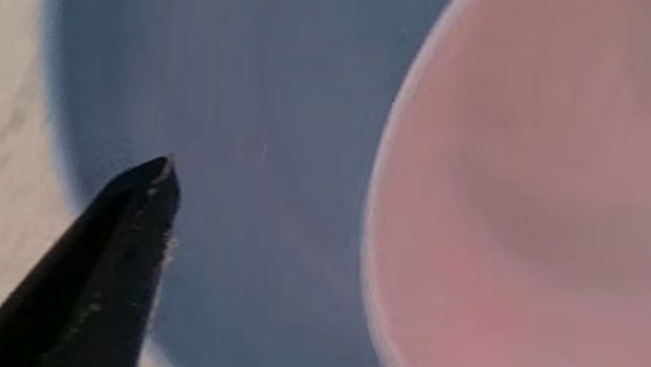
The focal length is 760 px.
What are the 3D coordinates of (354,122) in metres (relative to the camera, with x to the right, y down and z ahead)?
(0.006, -0.013, 0.160)

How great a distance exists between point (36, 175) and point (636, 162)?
138 millimetres

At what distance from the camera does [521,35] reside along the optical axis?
0.512 ft

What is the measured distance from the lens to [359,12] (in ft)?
0.490

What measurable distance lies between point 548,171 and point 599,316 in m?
0.044

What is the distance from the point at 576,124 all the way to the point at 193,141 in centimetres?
8.4

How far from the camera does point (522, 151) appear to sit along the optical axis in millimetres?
169

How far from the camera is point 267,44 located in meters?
0.150

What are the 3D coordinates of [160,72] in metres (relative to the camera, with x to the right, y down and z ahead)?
(-0.032, -0.021, 0.148)

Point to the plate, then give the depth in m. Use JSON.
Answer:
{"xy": [238, 36], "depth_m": 0.148}

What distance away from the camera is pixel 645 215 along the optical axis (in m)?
0.179

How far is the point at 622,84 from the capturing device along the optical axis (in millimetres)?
164

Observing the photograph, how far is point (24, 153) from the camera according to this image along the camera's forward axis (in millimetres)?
172

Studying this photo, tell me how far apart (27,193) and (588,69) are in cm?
12.9

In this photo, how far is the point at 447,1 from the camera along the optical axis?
149 millimetres
